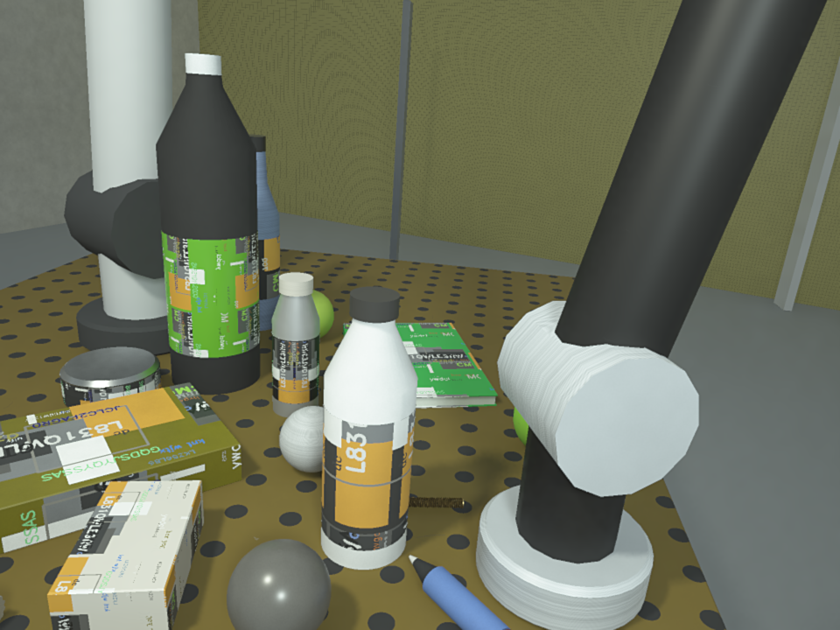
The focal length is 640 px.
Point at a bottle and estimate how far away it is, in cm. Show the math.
Pixel: (209, 235)
Edges: (202, 54), (214, 394)
Apparent span = √((214 - 202)² + (394 - 54)²) = 340 px
Actual span ≈ 31.1 cm
Distance from the camera = focal length × actual span / apparent span = 640 × 31.1 / 340 = 58.5 cm
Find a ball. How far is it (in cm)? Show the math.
Pixel: (279, 588)
Edges: (228, 584), (330, 584)
Apparent span = 330 - 228 = 102 px
Actual span ≈ 5.4 cm
Distance from the camera = focal length × actual span / apparent span = 640 × 5.4 / 102 = 33.9 cm
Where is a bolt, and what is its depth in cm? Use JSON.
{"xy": [436, 502], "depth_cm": 47.6}
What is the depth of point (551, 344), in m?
0.366
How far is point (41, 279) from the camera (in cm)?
91.8
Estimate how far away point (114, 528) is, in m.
0.385
